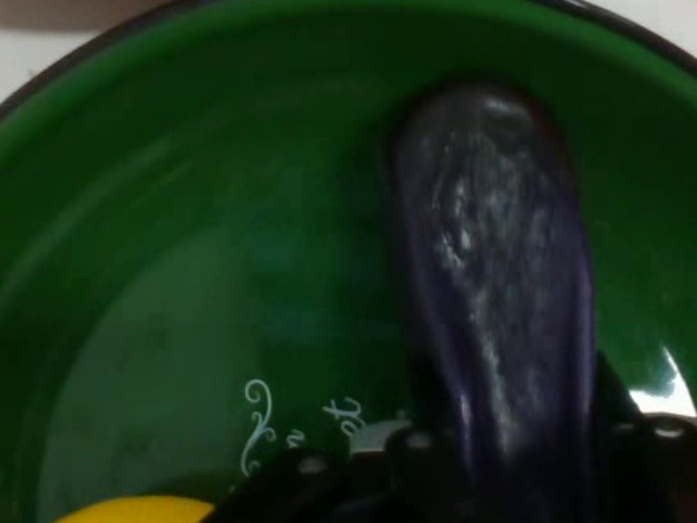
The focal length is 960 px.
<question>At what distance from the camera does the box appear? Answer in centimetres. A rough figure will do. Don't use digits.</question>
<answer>No box in this image</answer>
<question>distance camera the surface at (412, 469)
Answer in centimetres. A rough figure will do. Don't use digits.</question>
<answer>Fourteen centimetres</answer>
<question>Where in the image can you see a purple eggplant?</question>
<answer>(504, 313)</answer>
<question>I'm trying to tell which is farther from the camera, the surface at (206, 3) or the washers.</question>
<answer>Washers not found</answer>
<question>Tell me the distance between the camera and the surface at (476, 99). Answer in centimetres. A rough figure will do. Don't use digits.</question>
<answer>Eighteen centimetres</answer>
